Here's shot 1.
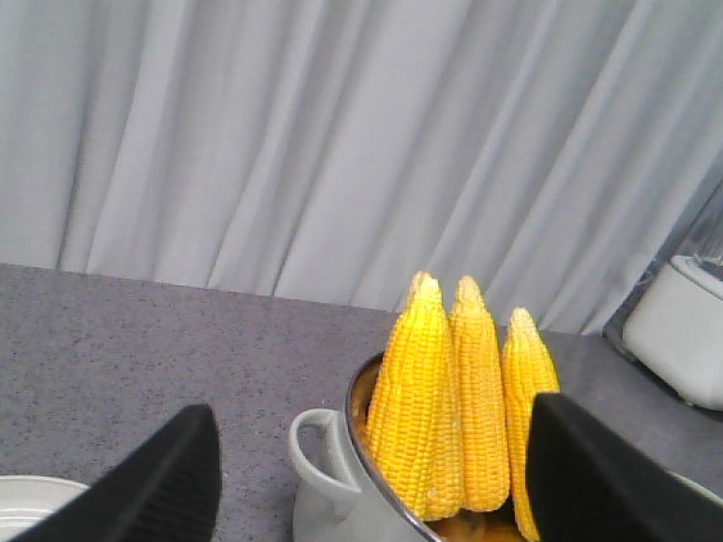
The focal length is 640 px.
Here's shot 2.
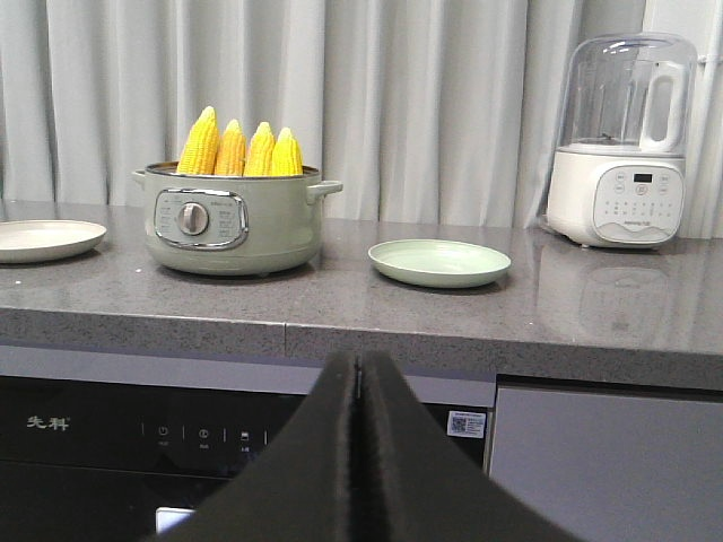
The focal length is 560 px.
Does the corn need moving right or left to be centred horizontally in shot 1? left
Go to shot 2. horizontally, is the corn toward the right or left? left
